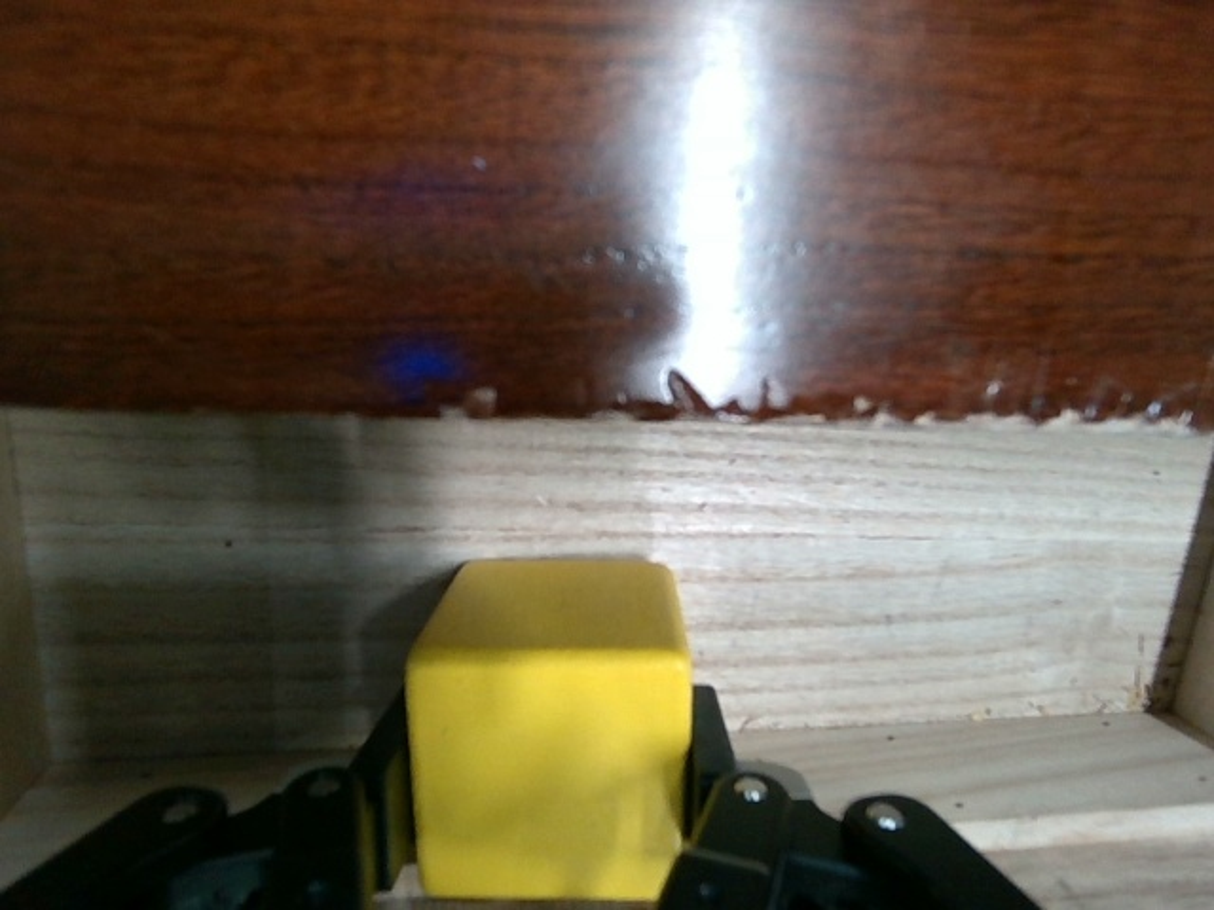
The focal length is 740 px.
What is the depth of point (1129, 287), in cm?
8.8
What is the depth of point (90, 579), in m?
0.157
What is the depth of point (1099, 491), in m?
0.198
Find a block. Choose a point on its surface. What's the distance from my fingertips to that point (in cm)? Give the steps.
Where the fingertips would meet: at (563, 725), depth: about 16.4 cm
Block: at (551, 664), depth: about 12.7 cm
Ahead = object depth - fingertip depth = 12.7 - 16.4 = -3.7 cm
Right of the fingertips: about 0.0 cm
Down from the fingertips: about -2.4 cm
Total distance = sqrt(ahead^2 + right^2 + down^2) = sqrt((-3.7)^2 + 0.0^2 + (-2.4)^2) = 4.4 cm
